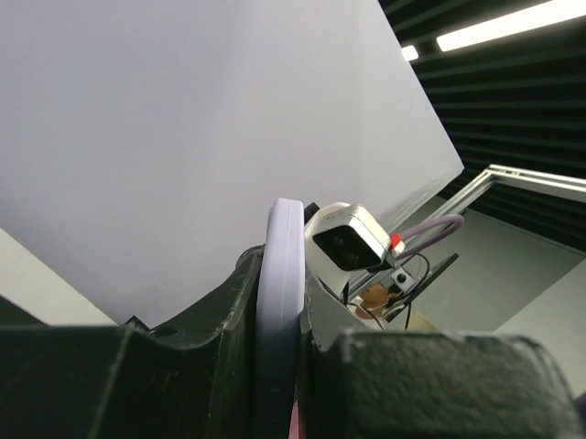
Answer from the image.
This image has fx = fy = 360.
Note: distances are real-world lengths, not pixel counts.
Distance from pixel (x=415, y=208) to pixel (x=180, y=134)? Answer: 65 centimeters
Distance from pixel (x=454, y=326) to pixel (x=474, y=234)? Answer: 108 centimeters
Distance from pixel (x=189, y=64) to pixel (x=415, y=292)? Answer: 68 centimeters
